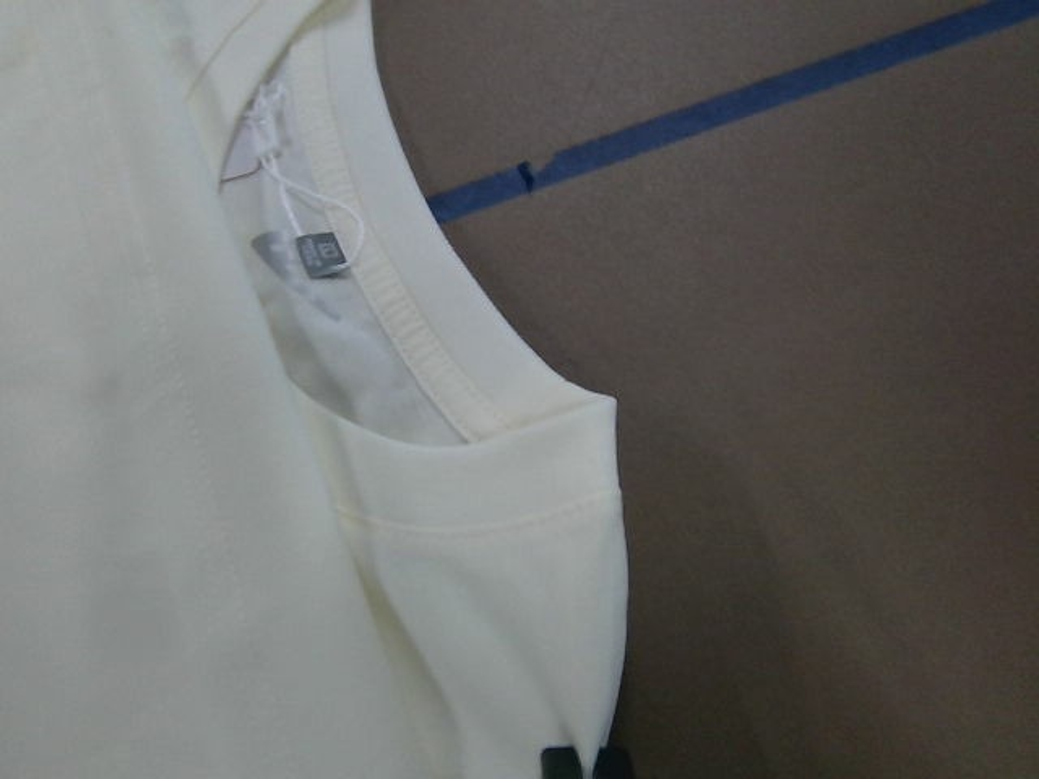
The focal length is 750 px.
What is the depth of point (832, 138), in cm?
22.4
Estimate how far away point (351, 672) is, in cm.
18.3
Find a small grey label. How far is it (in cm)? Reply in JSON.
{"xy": [320, 255], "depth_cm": 22.8}
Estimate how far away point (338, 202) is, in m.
0.232
